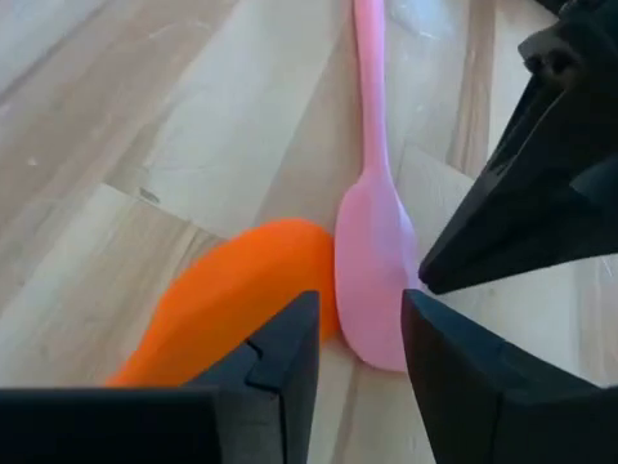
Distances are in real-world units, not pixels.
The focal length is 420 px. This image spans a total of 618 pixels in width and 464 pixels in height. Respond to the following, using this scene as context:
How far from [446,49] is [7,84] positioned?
19.4 cm

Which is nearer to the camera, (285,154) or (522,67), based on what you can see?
(285,154)

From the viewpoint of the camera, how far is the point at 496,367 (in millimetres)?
63

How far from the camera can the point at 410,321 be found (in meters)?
0.10

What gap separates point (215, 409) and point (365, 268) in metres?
0.10

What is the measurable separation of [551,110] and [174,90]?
0.369 feet

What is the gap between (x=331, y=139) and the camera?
0.518 feet

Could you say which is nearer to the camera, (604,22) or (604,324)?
(604,22)

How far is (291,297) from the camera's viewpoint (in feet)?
0.40

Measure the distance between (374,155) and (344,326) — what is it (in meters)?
0.07

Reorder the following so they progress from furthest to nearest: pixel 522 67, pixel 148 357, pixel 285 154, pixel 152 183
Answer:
pixel 522 67 > pixel 285 154 > pixel 152 183 > pixel 148 357

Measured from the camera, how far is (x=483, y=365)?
2.53 inches

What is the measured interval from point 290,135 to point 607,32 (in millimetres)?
96

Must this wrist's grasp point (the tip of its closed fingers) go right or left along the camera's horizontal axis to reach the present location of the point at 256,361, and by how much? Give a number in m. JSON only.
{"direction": "left", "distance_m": 0.023}

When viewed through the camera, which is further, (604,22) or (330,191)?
(330,191)

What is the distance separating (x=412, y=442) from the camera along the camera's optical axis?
11.8 centimetres

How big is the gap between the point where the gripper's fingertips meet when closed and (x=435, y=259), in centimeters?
3.2

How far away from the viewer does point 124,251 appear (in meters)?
0.11

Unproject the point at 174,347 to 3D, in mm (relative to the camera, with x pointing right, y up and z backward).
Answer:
(-33, -29, -104)

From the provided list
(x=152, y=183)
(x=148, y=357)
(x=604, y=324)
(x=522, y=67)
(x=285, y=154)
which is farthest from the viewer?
(x=522, y=67)

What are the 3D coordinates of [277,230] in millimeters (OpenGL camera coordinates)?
(-9, 1, -129)

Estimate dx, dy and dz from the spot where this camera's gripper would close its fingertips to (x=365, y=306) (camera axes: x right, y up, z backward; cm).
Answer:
(0.3, -0.3, -1.9)

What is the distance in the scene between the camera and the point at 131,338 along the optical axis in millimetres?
103

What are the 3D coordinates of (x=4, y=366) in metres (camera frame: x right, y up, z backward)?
(-0.066, -0.029, -0.092)

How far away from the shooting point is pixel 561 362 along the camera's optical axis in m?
0.15

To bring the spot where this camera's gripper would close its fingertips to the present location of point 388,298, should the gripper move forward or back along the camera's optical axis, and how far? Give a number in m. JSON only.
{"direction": "forward", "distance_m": 0.023}

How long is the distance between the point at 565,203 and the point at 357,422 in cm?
8.2
